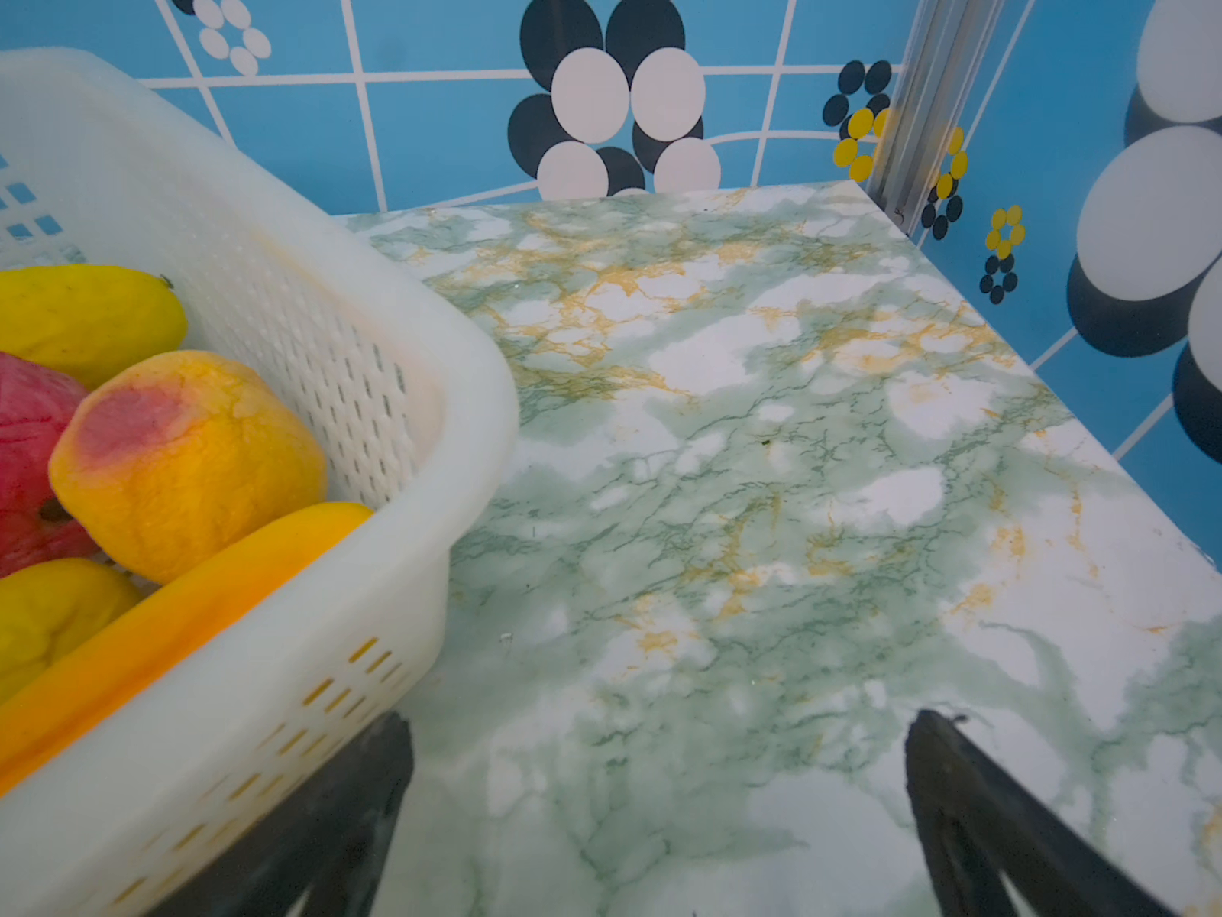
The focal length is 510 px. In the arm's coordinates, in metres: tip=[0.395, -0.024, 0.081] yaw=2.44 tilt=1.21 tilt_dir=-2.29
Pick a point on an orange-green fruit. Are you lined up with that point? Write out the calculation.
Orange-green fruit: at (185, 460)
Where the gripper would land, going straight down: (640, 812)
Gap right in the image ≈ -0.122 m
Gap up in the image ≈ 0.063 m
Image right, in the arm's axes = (cos(yaw), sin(yaw)) = (cos(2.44), sin(2.44)) = (-0.764, 0.645)
Image up, in the arm's axes = (-sin(yaw), cos(yaw)) = (-0.645, -0.764)
Move = gap right × image right + gap up × image up = -0.122 × (-0.764, 0.645) + 0.063 × (-0.645, -0.764) = (0.053, -0.127) m
Target = tip + move = (0.395, -0.024) + (0.053, -0.127) = (0.448, -0.151) m
Length of the move = √(0.053² + (-0.127)²) = 0.138 m
Lined up (within 0.02 m)? 0.138 ≥ 0.02, so no
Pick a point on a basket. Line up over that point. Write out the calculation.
Basket: at (144, 810)
Where the gripper would land, going straight down: (640, 812)
Gap right in the image ≈ -0.068 m
Gap up in the image ≈ -0.013 m
Image right, in the arm's axes = (cos(yaw), sin(yaw)) = (cos(2.44), sin(2.44)) = (-0.764, 0.645)
Image up, in the arm's axes = (-sin(yaw), cos(yaw)) = (-0.645, -0.764)
Move = gap right × image right + gap up × image up = -0.068 × (-0.764, 0.645) + (-0.013) × (-0.645, -0.764) = (0.060, -0.034) m
Target = tip + move = (0.395, -0.024) + (0.060, -0.034) = (0.455, -0.058) m
Length of the move = √(0.060² + (-0.034)²) = 0.069 m
Lined up already (within 0.02 m)? 0.069 ≥ 0.02, so no
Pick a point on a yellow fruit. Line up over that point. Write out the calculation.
Yellow fruit: at (83, 319)
Where the gripper would land, going straight down: (640, 812)
Gap right in the image ≈ -0.195 m
Gap up in the image ≈ 0.125 m
Image right, in the arm's axes = (cos(yaw), sin(yaw)) = (cos(2.44), sin(2.44)) = (-0.764, 0.645)
Image up, in the arm's axes = (-sin(yaw), cos(yaw)) = (-0.645, -0.764)
Move = gap right × image right + gap up × image up = -0.195 × (-0.764, 0.645) + 0.125 × (-0.645, -0.764) = (0.068, -0.221) m
Target = tip + move = (0.395, -0.024) + (0.068, -0.221) = (0.463, -0.245) m
Length of the move = √(0.068² + (-0.221)²) = 0.231 m
Lined up already (within 0.02 m)? 0.231 ≥ 0.02, so no
